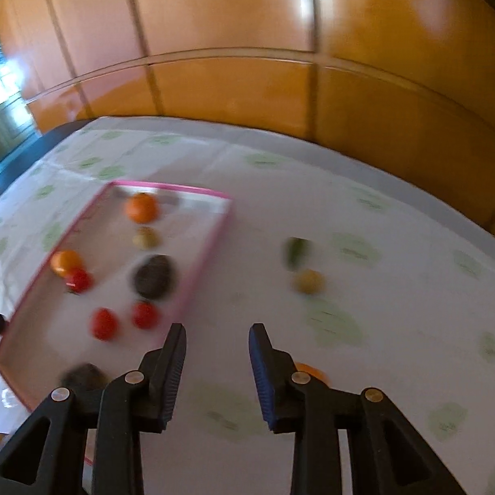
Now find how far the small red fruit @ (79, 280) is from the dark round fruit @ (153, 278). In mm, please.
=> approximately 92 mm
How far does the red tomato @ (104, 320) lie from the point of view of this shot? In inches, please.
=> approximately 8.2 in
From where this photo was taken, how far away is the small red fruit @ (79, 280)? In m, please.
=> approximately 0.240 m
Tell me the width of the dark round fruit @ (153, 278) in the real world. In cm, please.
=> approximately 4.2 cm
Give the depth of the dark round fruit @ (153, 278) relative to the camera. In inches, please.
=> approximately 8.8 in
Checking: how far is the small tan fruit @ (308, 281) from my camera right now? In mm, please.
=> approximately 222 mm
